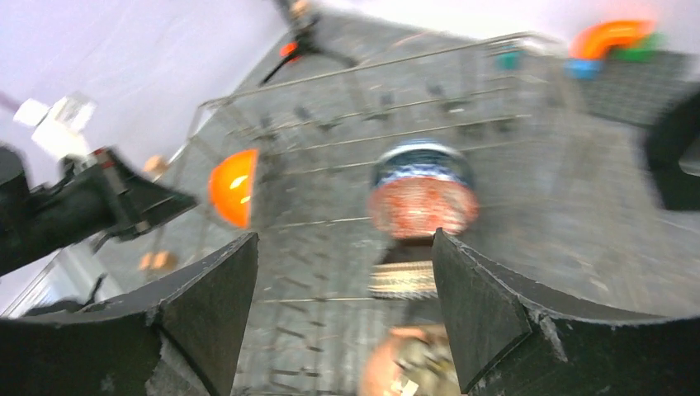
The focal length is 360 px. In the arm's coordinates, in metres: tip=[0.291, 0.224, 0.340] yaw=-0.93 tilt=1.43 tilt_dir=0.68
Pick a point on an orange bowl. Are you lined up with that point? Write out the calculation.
Orange bowl: pixel (232, 179)
Going straight down, the gripper lands at: (417, 328)
Offset right in the image ≈ -0.224 m
Offset up in the image ≈ 0.202 m
Image right, in the arm's axes = (cos(yaw), sin(yaw)) = (cos(-0.93), sin(-0.93)) = (0.598, -0.802)
Image up, in the arm's axes = (-sin(yaw), cos(yaw)) = (0.802, 0.598)
Move = offset right × image right + offset up × image up = -0.224 × (0.598, -0.802) + 0.202 × (0.802, 0.598) = (0.028, 0.300) m
New position = tip + move = (0.291, 0.224) + (0.028, 0.300) = (0.319, 0.524) m
Distance to move = √(0.028² + 0.300²) = 0.301 m
Lined up (within 0.02 m)? 0.301 ≥ 0.02, so no
